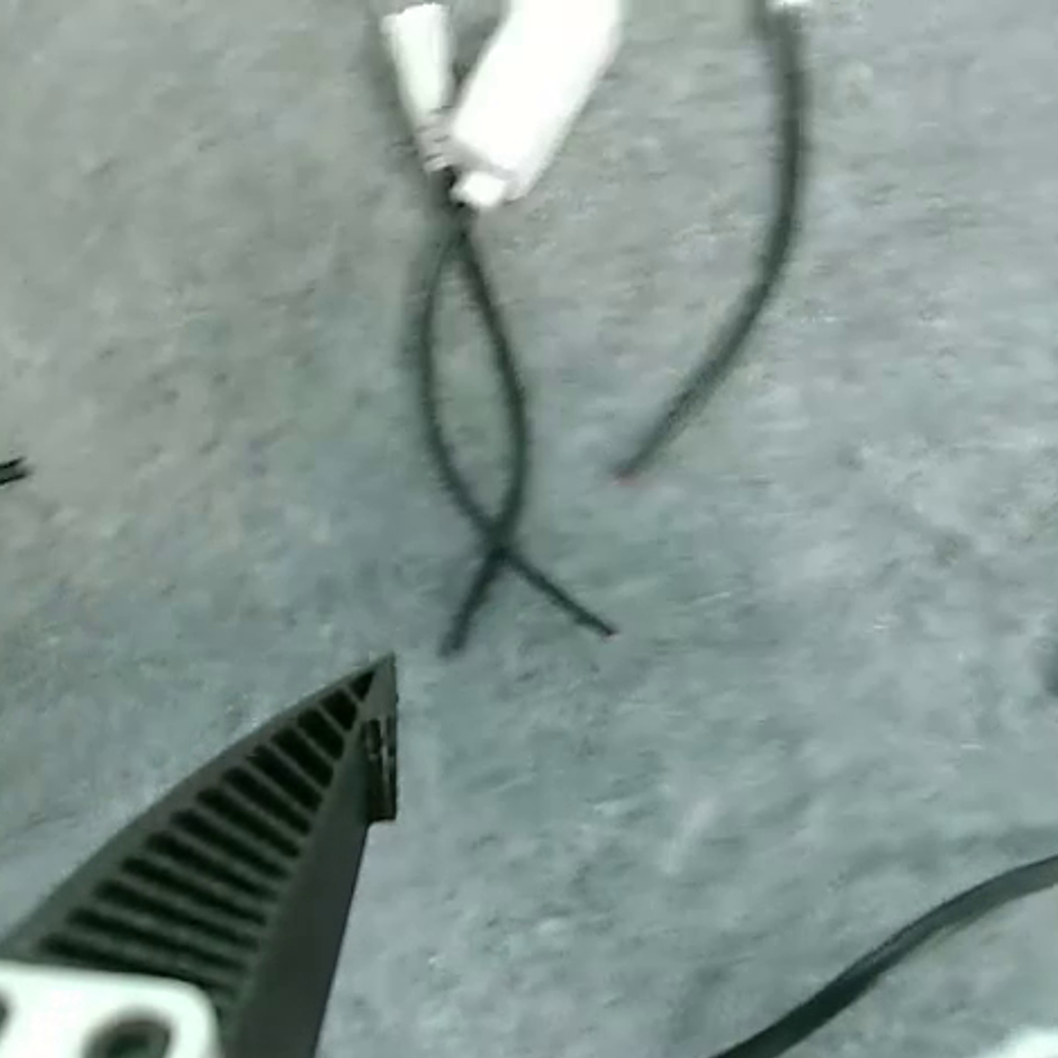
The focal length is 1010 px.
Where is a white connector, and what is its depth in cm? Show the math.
Position in the image: (554, 46)
Edge pixels: (481, 66), (572, 119)
Size in the image = √((572 − 481)² + (119 − 66)²) = 105 px
True size ≈ 2.6 cm
Distance = focal length × true size ÷ size in the image = 1010 × 2.6 ÷ 105 = 25.0 cm
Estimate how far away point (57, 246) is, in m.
0.285
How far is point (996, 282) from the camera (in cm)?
22.9
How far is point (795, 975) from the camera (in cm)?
21.4
